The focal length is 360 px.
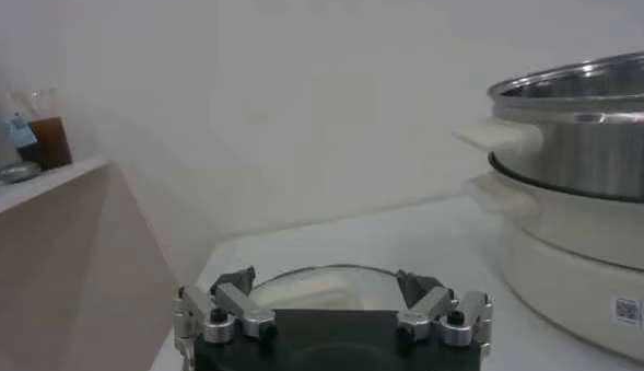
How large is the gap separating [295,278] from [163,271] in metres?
0.356

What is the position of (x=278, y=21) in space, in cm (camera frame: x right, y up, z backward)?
(-7.3, 27.3, -59.6)

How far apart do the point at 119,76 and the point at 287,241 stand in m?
0.411

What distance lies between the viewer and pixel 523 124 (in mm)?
304

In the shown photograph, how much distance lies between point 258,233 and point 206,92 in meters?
0.277

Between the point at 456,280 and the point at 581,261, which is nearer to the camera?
the point at 581,261

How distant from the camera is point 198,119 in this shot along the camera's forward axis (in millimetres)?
639

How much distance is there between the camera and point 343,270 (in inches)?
20.14

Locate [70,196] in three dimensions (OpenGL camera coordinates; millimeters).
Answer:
(-485, -21, -675)

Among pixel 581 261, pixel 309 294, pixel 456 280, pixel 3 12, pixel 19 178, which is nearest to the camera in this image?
pixel 581 261

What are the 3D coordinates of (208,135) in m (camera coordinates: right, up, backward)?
(-0.206, 0.091, -0.646)

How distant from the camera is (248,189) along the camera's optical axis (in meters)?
0.673

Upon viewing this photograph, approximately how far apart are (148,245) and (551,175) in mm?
686

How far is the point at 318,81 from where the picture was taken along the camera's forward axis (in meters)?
0.623

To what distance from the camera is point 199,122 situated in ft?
2.099

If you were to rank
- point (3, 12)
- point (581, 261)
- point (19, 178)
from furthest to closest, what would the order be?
point (3, 12), point (19, 178), point (581, 261)

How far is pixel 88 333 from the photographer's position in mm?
762

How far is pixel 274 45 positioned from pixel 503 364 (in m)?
0.545

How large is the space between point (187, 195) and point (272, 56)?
0.301 meters

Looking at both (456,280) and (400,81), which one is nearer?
(456,280)

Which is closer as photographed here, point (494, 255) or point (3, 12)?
point (494, 255)

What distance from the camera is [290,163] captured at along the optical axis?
2.168ft

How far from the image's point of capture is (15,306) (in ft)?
2.441
